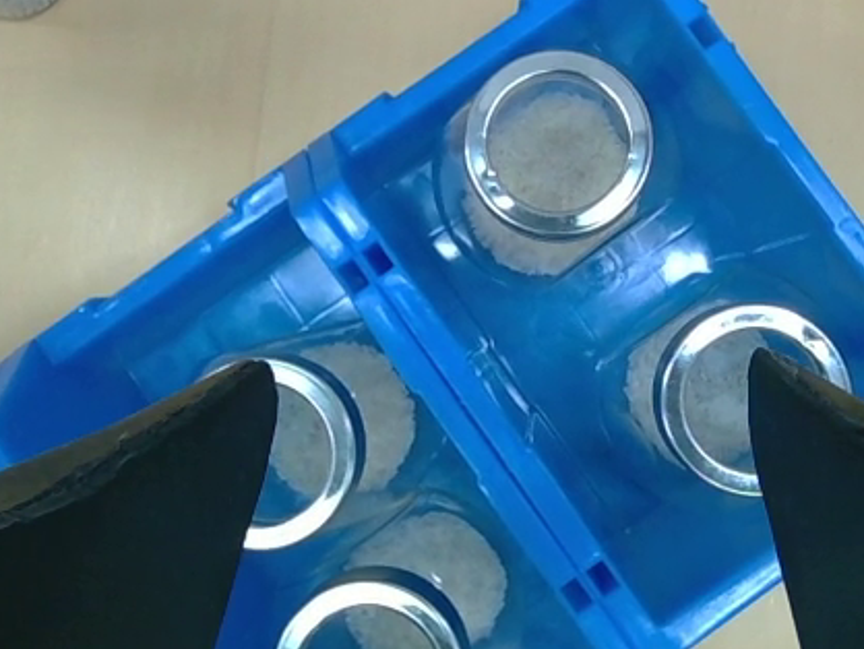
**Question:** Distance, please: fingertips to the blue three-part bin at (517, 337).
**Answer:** 0.244 m

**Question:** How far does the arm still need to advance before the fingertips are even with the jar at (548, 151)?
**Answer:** 0.139 m

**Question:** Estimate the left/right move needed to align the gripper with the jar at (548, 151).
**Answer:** right: 0.010 m

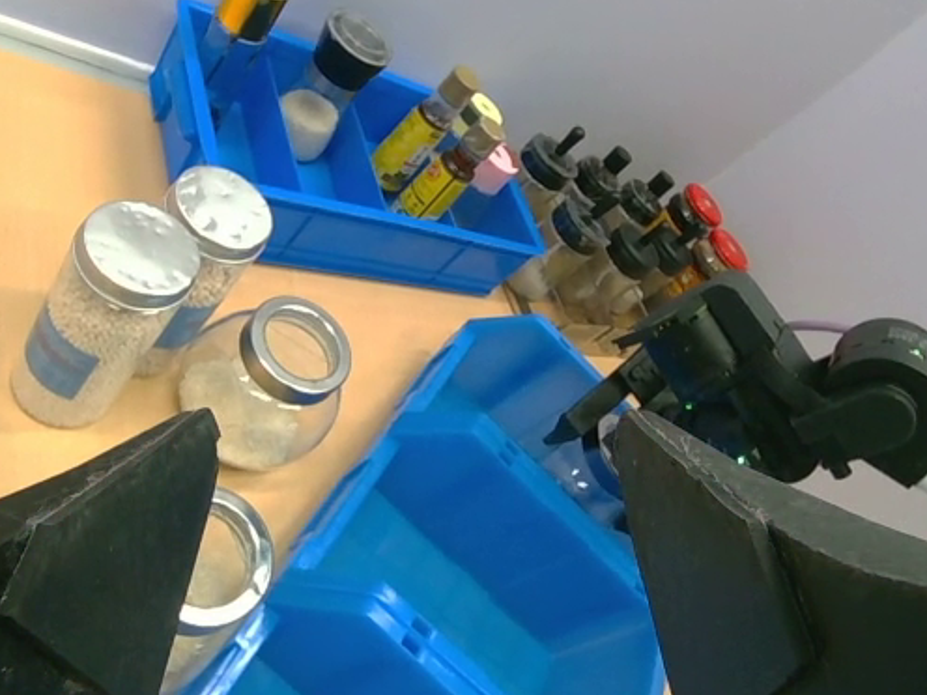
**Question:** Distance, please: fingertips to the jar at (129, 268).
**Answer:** 0.244 m

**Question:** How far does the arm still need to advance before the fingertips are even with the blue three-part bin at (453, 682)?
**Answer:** 0.019 m

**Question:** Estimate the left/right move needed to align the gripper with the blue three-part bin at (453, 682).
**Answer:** right: 0.010 m

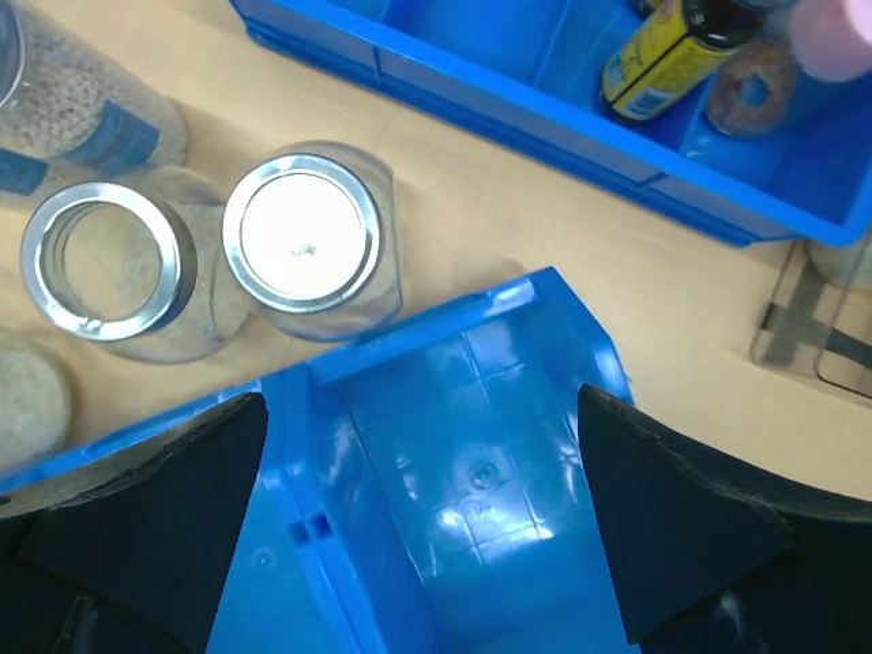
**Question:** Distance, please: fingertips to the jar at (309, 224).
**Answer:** 0.113 m

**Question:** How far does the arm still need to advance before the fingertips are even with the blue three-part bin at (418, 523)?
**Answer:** 0.046 m

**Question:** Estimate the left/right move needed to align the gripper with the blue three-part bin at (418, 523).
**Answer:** left: 0.007 m

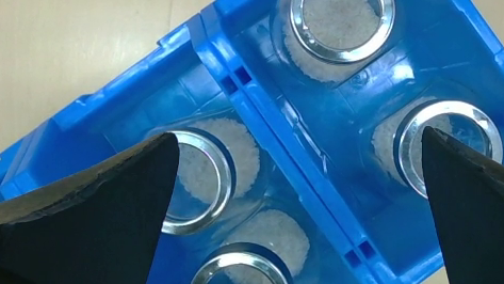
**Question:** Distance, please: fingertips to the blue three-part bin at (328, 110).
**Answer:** 0.227 m

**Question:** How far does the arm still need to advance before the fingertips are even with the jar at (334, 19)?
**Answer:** 0.125 m

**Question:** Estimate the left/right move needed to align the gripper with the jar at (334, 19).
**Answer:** right: 0.019 m

